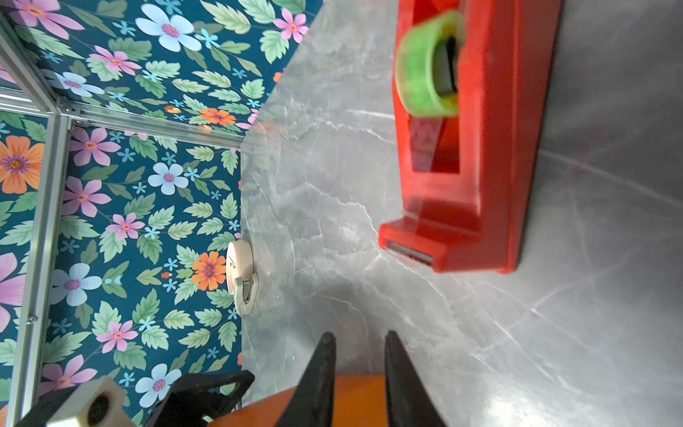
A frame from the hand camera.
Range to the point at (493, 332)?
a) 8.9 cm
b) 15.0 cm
b
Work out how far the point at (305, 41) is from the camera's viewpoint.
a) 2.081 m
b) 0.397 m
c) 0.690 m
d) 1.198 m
b
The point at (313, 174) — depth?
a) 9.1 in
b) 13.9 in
b
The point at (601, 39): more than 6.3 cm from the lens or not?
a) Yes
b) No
a
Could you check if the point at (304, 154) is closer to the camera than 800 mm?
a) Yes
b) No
a
